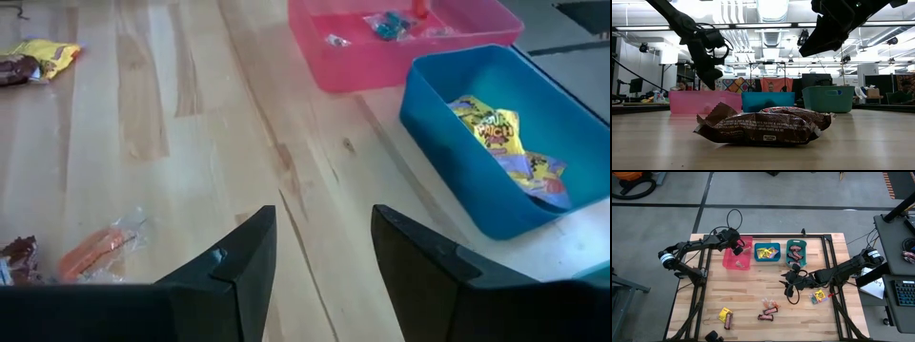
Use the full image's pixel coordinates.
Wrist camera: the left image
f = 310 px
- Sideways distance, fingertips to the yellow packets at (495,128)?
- right 0.166 metres
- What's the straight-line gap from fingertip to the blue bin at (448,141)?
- 0.211 metres
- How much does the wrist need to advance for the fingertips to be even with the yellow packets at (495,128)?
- 0.183 metres
